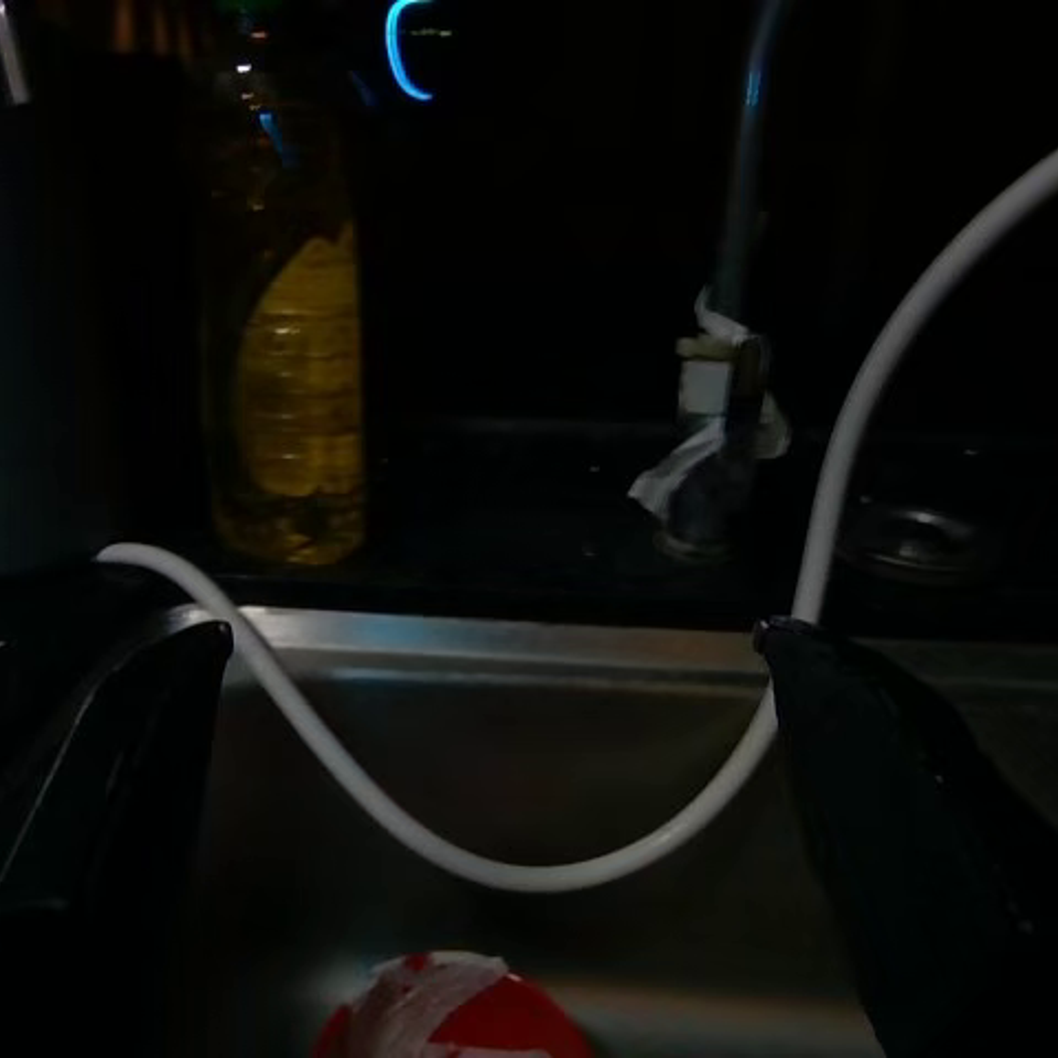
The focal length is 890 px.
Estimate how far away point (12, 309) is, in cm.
37.3
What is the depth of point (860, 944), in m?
0.080
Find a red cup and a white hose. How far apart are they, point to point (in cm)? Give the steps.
Red cup: pixel (457, 1017), depth: about 41.1 cm
White hose: pixel (490, 871), depth: about 38.3 cm
Difference across the image: about 8.1 cm
Depth difference = 41.1 - 38.3 = 2.8 cm
Distance = sqrt(difference across the image^2 + depth difference^2) = sqrt(8.1^2 + 2.8^2) = 8.6 cm
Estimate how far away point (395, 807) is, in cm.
38.6
